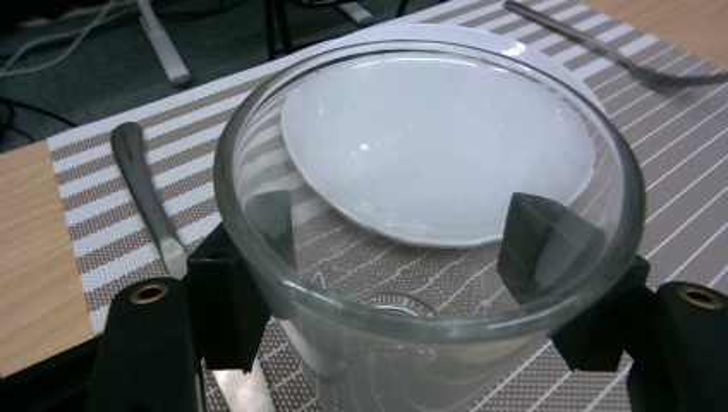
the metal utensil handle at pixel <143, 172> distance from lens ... 0.209 m
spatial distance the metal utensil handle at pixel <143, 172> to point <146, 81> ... 1.007 m
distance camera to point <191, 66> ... 1.053 m
